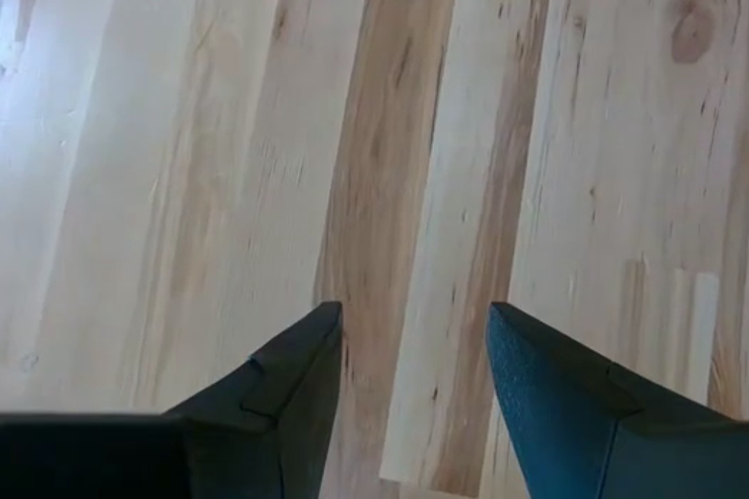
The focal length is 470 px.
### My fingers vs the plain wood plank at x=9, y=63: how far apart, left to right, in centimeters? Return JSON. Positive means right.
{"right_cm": -20.9}

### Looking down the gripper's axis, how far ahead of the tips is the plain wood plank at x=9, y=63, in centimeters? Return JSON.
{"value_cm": 16.7}

